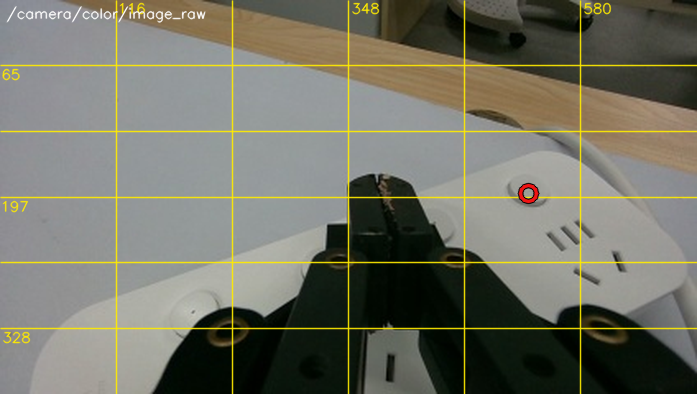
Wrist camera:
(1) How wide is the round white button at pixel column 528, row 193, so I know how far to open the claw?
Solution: 15mm
